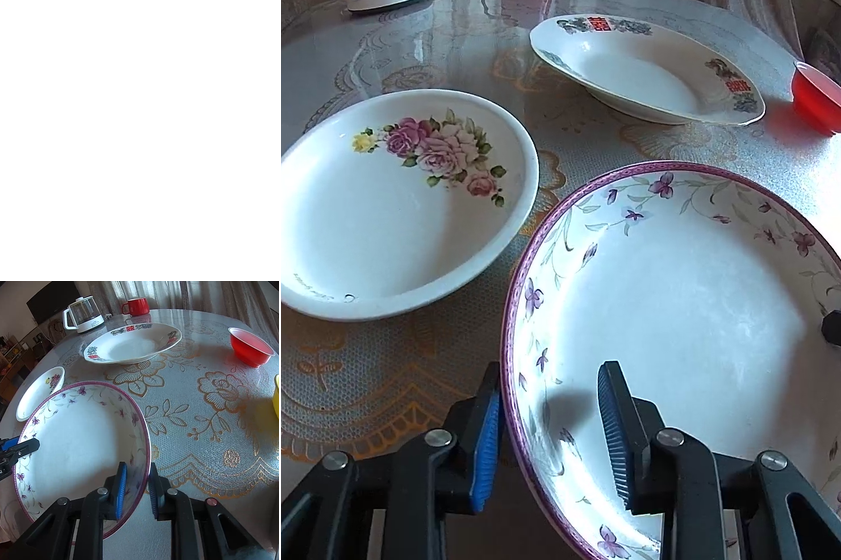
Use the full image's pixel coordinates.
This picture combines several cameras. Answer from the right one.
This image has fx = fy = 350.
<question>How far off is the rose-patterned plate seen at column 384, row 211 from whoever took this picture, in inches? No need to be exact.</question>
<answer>Somewhere near 6 inches.</answer>
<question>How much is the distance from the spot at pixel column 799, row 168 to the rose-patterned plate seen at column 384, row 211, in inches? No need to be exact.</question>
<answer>approx 13 inches</answer>
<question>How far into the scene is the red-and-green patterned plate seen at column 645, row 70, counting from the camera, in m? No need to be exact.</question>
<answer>It's about 0.28 metres away.</answer>
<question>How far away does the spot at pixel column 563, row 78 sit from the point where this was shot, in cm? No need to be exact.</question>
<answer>Maybe 25 centimetres.</answer>
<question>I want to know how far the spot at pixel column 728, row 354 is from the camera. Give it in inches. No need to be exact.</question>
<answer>6 inches or so.</answer>
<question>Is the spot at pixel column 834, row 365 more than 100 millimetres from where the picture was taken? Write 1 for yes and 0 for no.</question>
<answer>1</answer>
